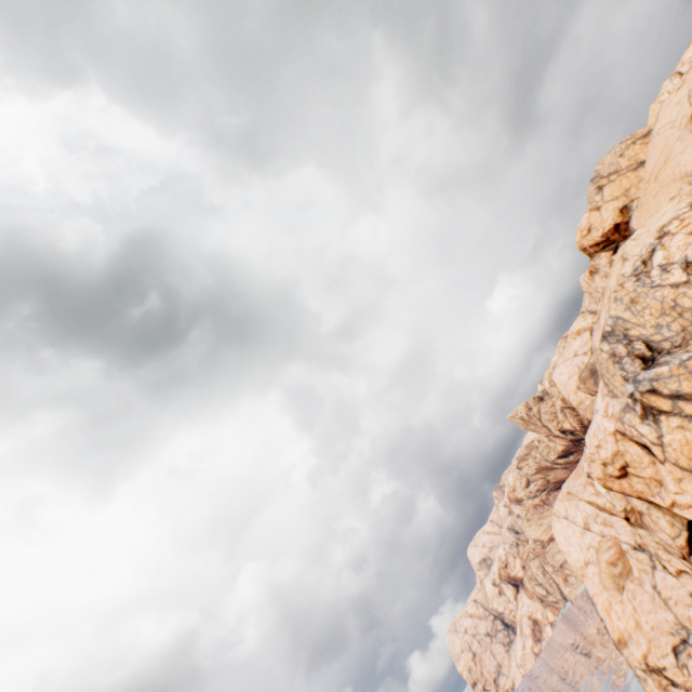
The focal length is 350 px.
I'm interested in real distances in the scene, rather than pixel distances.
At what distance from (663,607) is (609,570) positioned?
4840mm

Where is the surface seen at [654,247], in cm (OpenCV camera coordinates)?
(1978, -634, 2217)

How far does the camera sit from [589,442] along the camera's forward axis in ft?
90.0

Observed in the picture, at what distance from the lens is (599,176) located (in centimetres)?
4231

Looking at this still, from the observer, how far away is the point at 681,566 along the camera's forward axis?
88.5ft

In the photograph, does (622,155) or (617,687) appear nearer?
(622,155)

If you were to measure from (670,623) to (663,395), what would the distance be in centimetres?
3136

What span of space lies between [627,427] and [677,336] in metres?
6.93

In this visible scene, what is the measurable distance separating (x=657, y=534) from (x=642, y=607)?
18.5 metres

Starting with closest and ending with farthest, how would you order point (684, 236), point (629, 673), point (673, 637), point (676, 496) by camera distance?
point (684, 236) < point (676, 496) < point (673, 637) < point (629, 673)

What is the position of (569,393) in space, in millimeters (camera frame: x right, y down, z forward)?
(30451, 6415, 47188)

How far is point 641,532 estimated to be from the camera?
96.4 feet

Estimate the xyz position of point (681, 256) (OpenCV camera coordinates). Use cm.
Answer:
(1997, -531, 2058)

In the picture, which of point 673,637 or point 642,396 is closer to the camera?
point 642,396

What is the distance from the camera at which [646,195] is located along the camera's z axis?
32188 millimetres

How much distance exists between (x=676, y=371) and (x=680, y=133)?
20.2 metres

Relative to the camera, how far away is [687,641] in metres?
33.7

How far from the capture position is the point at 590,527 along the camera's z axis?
42.0 meters

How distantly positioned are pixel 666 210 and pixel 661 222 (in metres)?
1.60

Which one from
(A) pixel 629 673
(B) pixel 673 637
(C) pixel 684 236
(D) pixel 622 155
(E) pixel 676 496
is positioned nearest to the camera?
(C) pixel 684 236

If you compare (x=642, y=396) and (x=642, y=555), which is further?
(x=642, y=555)

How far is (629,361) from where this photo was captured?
917 inches

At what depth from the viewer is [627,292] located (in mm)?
22797
